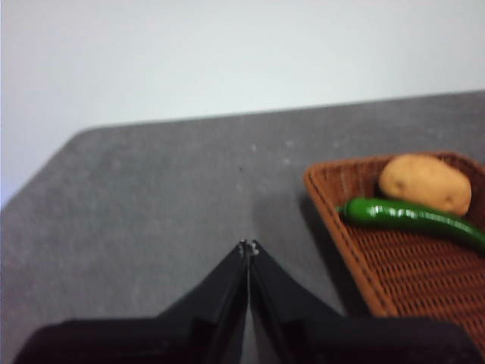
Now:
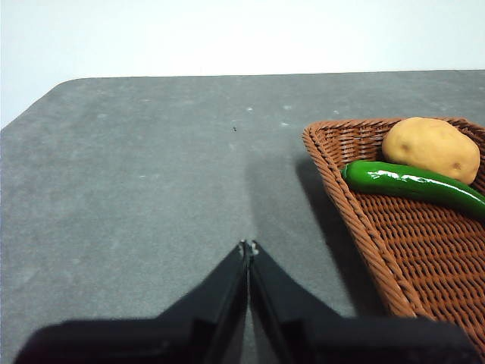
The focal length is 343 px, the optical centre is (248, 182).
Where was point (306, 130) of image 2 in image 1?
[306, 173]
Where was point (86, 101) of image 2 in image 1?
[102, 150]
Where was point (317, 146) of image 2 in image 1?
[316, 188]
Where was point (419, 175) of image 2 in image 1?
[414, 211]
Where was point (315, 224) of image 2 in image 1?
[320, 262]
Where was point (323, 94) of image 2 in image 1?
[322, 128]
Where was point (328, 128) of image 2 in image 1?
[327, 169]
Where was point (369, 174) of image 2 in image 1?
[367, 211]
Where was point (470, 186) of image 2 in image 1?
[464, 217]
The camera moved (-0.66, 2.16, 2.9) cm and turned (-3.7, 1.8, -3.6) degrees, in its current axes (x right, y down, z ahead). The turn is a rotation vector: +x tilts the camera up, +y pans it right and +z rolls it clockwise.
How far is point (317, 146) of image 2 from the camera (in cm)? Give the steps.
Same point in image 1: (316, 188)
Lens distortion: small
With the camera's turn undone = (316, 188) rotated by (3.7, -1.8, 3.6) degrees = (305, 170)
Parallax in y = 170 - 146 = 24 px
Pixels from centre = 170 - 182 = -12 px
Depth = (focal length * move down - pixels from centre * move ahead) / parallax = (343 * 2.16 - (-12) * 2.9) / 24 = (740.88 - (-34.8)) / 24 = 775.68 / 24 = 32.3 cm
